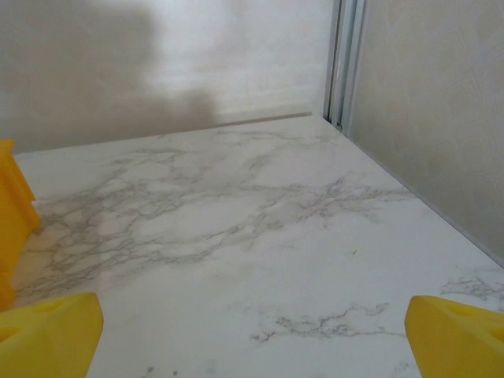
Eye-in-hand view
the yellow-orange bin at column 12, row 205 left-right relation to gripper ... Left
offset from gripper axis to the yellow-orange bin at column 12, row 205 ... Left: 20.3 centimeters, down: 4.6 centimeters
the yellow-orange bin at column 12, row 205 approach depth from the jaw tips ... 15.7 centimeters
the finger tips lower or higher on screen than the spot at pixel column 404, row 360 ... Higher
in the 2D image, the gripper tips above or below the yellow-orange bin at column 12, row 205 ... Below
